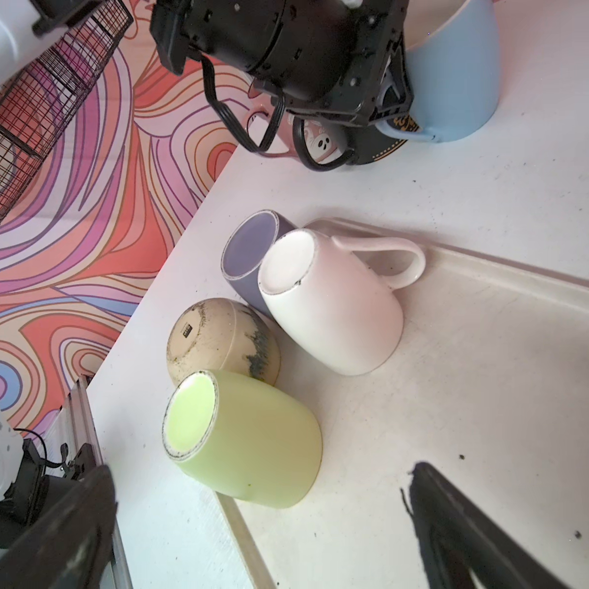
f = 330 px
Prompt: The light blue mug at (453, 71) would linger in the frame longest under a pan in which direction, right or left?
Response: Right

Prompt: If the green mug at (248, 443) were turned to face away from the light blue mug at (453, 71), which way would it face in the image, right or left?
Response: Left

